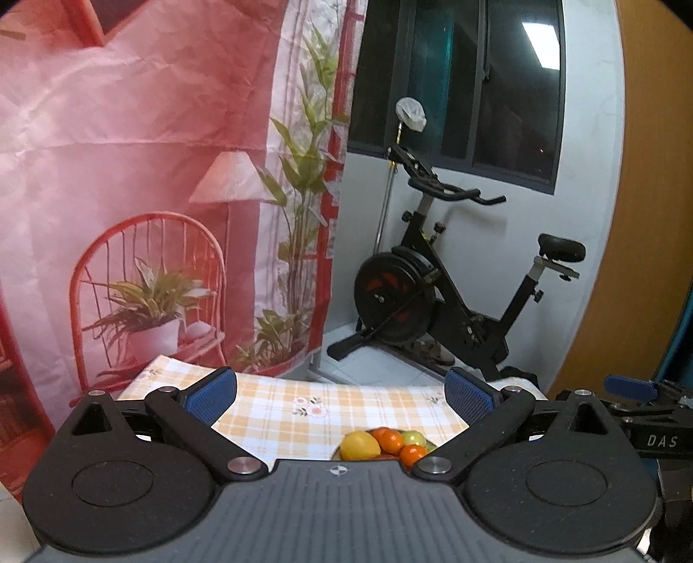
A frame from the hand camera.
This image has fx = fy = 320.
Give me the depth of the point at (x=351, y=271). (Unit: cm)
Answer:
178.3
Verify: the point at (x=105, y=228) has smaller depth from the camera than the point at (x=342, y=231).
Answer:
yes
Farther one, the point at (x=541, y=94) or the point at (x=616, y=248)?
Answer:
point at (x=541, y=94)
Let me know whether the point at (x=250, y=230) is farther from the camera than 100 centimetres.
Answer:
no
